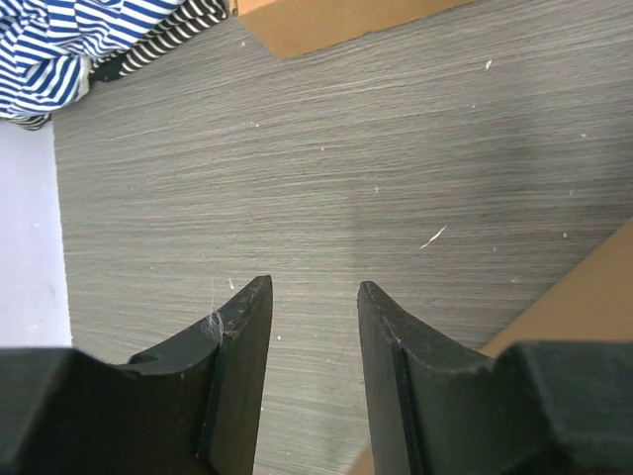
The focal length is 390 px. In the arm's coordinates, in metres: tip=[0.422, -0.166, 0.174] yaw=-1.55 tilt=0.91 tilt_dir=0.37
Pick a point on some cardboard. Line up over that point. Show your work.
Cardboard: at (587, 306)
Going straight down, the gripper lands at: (396, 253)
Error right in the image ≈ 0.124 m
Error up in the image ≈ -0.030 m
Image right, in the arm's axes = (cos(yaw), sin(yaw)) = (cos(-1.55), sin(-1.55)) = (0.021, -1.000)
Image up, in the arm's axes = (-sin(yaw), cos(yaw)) = (1.000, 0.021)
Move = error right · image right + error up · image up = 0.124 · (0.021, -1.000) + (-0.030) · (1.000, 0.021) = (-0.027, -0.125) m
New position = tip + move = (0.422, -0.166) + (-0.027, -0.125) = (0.395, -0.291) m
Distance to move = √((-0.027)² + (-0.125)²) = 0.128 m
Lined up already (within 0.02 m)? 0.128 ≥ 0.02, so no
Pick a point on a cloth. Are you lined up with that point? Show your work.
Cloth: at (51, 39)
Going straight down, the gripper lands at: (396, 253)
Error right in the image ≈ -0.268 m
Error up in the image ≈ 0.173 m
Image right, in the arm's axes = (cos(yaw), sin(yaw)) = (cos(-1.55), sin(-1.55)) = (0.021, -1.000)
Image up, in the arm's axes = (-sin(yaw), cos(yaw)) = (1.000, 0.021)
Move = error right · image right + error up · image up = -0.268 · (0.021, -1.000) + 0.173 · (1.000, 0.021) = (0.167, 0.272) m
New position = tip + move = (0.422, -0.166) + (0.167, 0.272) = (0.589, 0.106) m
Distance to move = √(0.167² + 0.272²) = 0.319 m
Lined up (within 0.02 m)? 0.319 ≥ 0.02, so no
